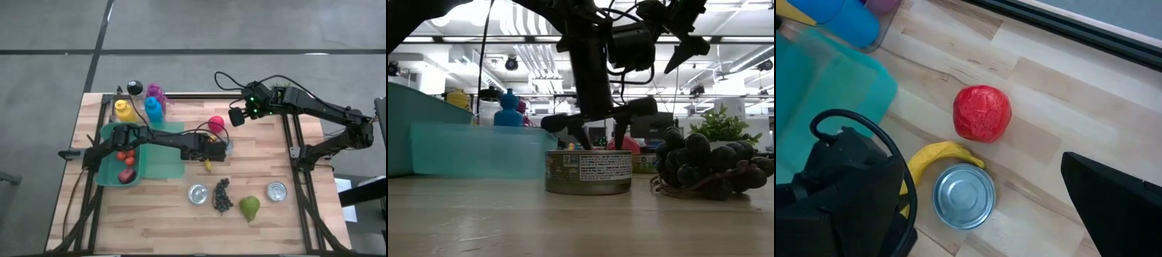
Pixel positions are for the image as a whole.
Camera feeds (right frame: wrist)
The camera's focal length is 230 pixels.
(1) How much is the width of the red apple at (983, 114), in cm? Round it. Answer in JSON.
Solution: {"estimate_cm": 8}
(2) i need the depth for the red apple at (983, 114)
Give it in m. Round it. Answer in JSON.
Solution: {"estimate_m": 0.28}
